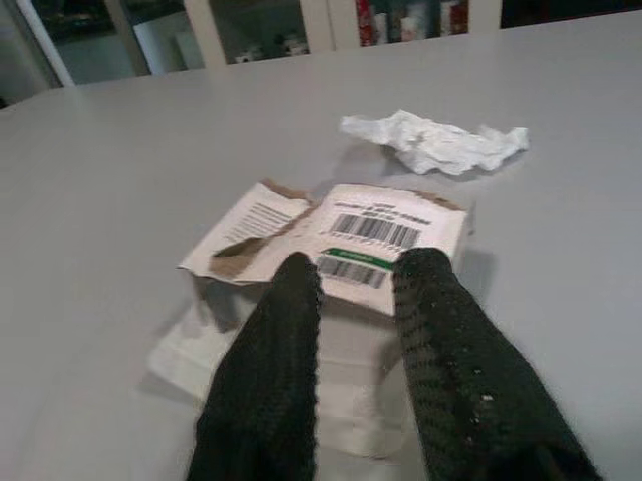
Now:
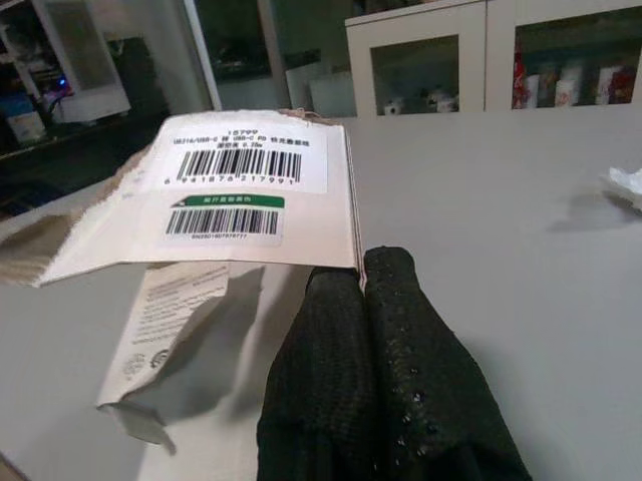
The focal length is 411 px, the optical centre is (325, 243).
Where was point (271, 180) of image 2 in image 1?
moved
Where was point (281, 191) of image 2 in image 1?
moved
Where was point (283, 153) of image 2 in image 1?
moved
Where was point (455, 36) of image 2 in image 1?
out of view
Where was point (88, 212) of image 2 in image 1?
moved
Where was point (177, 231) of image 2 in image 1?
moved
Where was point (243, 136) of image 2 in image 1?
moved
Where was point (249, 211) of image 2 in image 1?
moved
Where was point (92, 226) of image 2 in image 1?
moved
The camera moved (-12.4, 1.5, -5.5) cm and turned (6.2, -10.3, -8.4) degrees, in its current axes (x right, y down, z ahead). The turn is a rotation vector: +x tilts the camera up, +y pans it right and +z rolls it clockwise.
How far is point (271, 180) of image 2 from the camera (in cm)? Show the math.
In image 1: it moved, so can't triangulate
Depth by eye ≈ 11.7 cm
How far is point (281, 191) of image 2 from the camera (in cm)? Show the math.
In image 1: it moved, so can't triangulate
Depth by eye ≈ 11.5 cm
